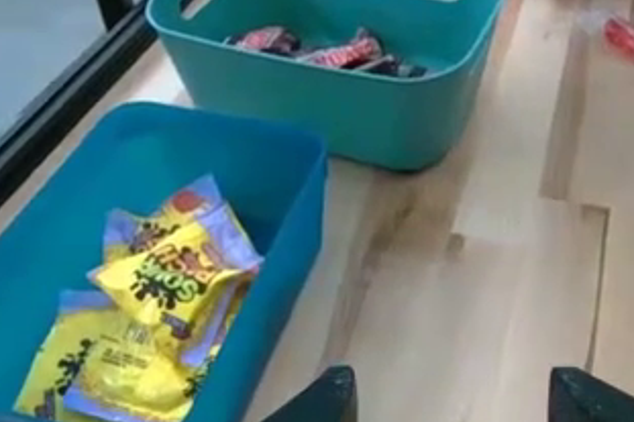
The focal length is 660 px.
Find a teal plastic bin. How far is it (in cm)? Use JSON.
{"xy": [155, 143], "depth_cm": 37.0}
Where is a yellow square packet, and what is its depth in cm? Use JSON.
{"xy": [166, 284], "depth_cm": 29.6}
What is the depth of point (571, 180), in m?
0.41
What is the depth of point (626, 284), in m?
0.36
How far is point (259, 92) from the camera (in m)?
0.39
